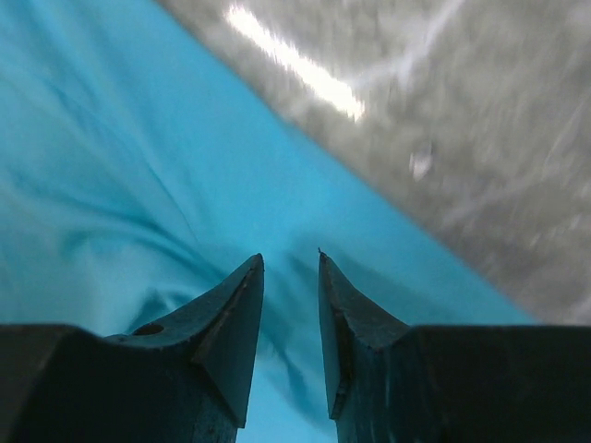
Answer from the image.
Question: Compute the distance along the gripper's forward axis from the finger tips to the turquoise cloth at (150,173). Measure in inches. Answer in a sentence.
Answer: Along the gripper's pointing direction, the turquoise cloth at (150,173) lies ahead of the fingertips by 1.8 in.

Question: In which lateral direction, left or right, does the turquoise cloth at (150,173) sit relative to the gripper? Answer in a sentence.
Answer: The turquoise cloth at (150,173) is positioned to the gripper's left.

